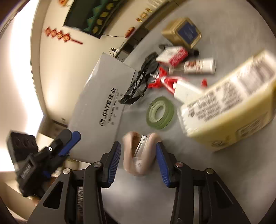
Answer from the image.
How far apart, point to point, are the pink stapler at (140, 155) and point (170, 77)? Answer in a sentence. I get 4.5 inches.
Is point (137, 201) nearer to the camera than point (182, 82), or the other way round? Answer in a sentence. Point (182, 82) is closer.
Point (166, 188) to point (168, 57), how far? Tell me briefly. 7.1 inches
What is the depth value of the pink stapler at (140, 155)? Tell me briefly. Around 5.0 inches.
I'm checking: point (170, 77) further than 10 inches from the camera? no
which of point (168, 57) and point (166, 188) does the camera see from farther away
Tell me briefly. Point (168, 57), I'd say.
